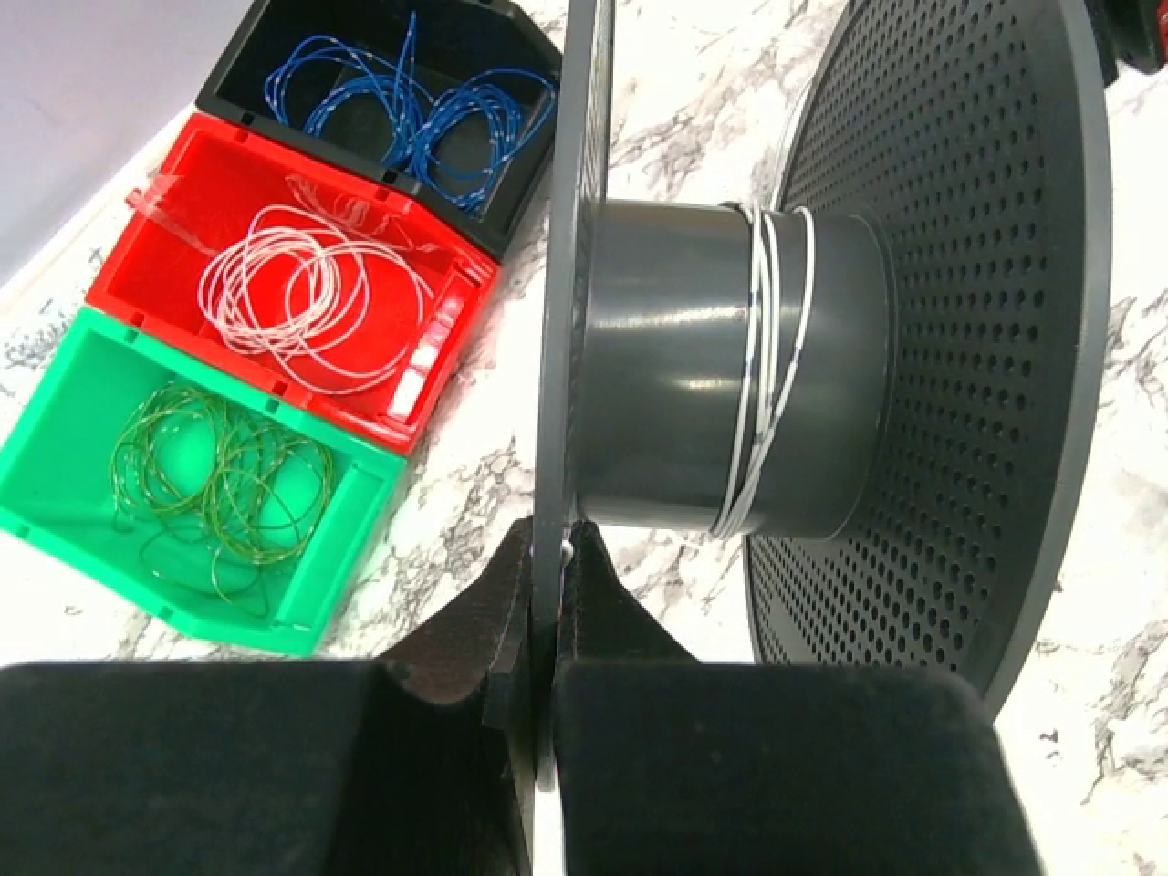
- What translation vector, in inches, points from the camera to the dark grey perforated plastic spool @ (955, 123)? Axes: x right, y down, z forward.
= 2.5, -2.2, 4.9
